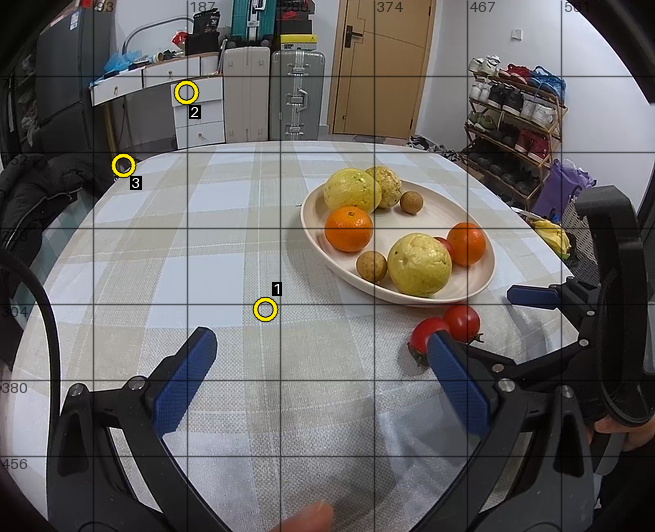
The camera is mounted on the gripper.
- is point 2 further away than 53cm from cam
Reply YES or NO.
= YES
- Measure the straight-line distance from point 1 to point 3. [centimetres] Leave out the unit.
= 221.7
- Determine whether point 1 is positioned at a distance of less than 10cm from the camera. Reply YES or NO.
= NO
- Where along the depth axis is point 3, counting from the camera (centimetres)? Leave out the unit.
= 150.9
